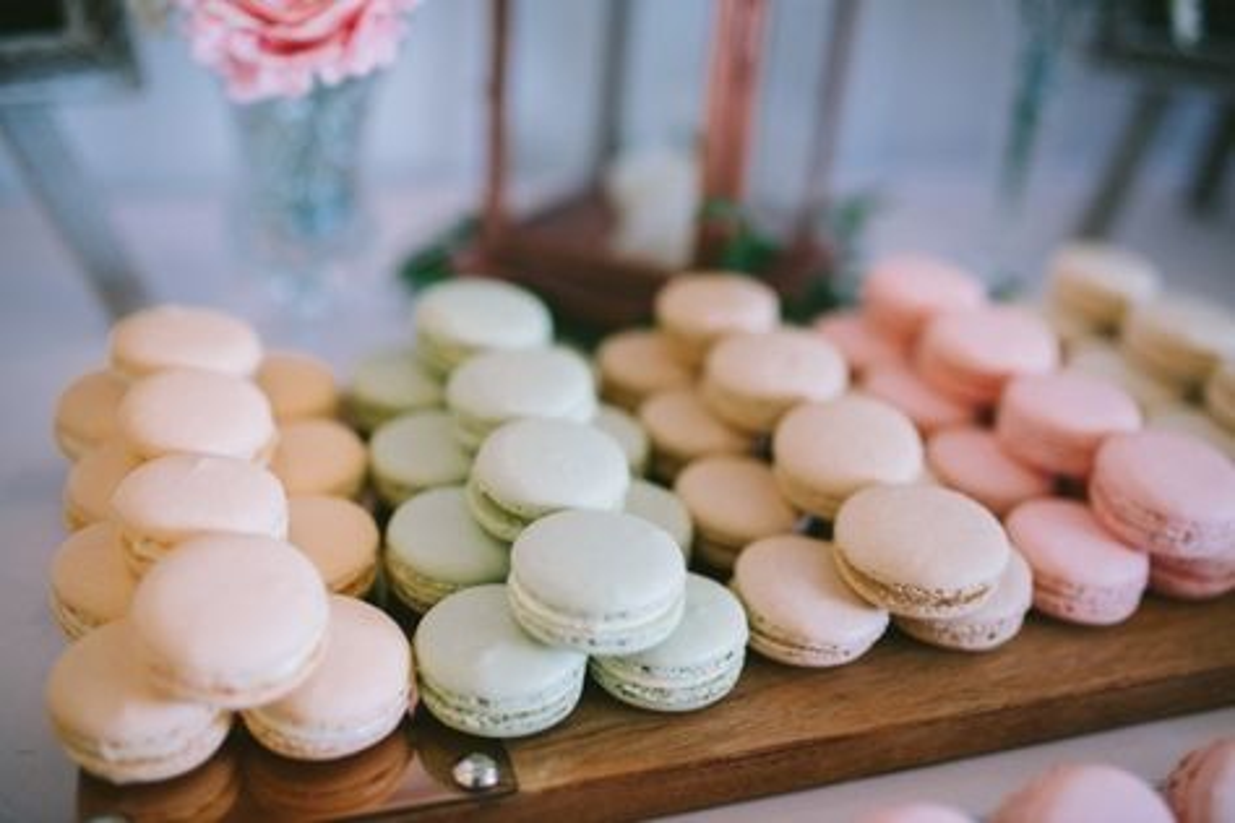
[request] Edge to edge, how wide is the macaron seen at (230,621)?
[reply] 1.8 inches.
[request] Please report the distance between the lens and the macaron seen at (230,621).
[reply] 16.3 inches.
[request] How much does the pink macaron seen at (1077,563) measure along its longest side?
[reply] 1.7 inches.
